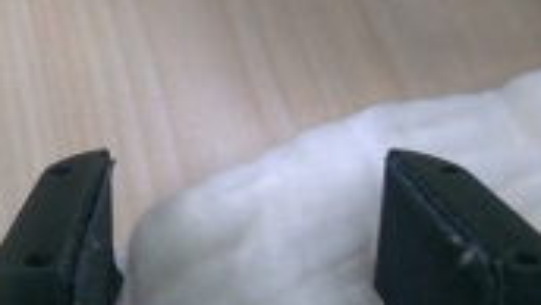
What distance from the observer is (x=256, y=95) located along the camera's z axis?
0.450ft

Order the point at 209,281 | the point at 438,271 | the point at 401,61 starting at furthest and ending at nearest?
the point at 401,61 → the point at 209,281 → the point at 438,271

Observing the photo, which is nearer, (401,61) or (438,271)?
(438,271)

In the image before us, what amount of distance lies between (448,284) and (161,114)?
0.073 meters

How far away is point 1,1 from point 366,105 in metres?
0.083

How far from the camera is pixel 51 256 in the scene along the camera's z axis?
0.069 meters

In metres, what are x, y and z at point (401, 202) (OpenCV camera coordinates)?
(0.016, 0.007, 0.091)

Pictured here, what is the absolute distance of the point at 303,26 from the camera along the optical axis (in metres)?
0.145

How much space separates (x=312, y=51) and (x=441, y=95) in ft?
0.087

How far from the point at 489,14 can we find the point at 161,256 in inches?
3.26

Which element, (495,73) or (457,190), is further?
(495,73)

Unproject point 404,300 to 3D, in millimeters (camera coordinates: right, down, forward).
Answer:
(17, 19, 91)

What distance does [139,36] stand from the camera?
0.470ft

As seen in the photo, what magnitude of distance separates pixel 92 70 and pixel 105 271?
0.063 m

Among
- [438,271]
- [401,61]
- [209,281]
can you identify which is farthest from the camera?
[401,61]

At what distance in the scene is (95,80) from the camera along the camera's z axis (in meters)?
0.139

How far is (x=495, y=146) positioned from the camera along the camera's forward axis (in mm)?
133

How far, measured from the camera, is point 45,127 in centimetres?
13.4

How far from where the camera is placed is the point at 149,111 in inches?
5.33

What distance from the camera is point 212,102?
13.6cm

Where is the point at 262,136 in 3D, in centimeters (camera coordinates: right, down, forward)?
(-0.2, -0.3, 13.3)
